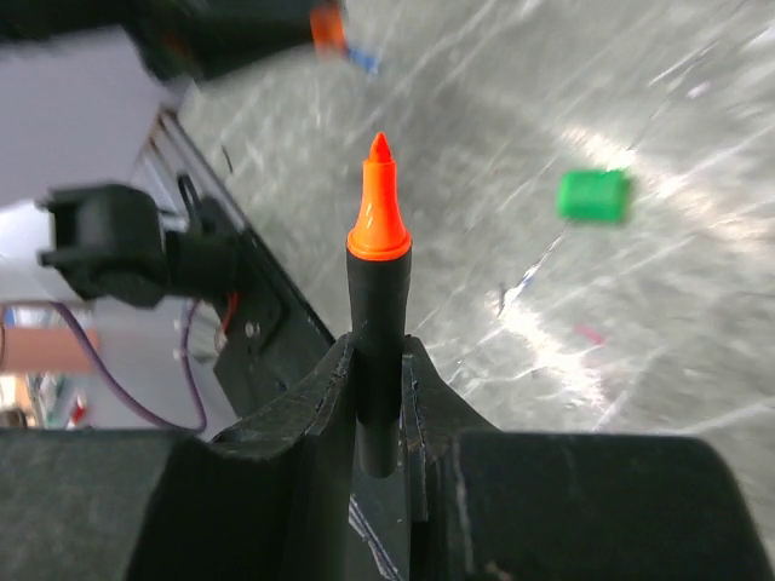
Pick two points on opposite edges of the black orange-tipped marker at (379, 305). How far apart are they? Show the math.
True span ≈ 1.4 cm
Edge pixels: (351, 305), (406, 305)
Span in pixels = 406 - 351 = 55 px
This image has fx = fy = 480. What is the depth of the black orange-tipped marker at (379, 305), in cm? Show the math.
Distance from the camera = focal length · true span / span in pixels = 480 · 1.4 / 55 = 12.2 cm
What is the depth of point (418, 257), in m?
0.327
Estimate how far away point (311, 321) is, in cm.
38.5
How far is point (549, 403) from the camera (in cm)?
25.8
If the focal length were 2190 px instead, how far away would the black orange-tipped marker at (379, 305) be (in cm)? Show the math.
Distance from the camera = focal length · true span / span in pixels = 2190 · 1.4 / 55 = 55.7 cm
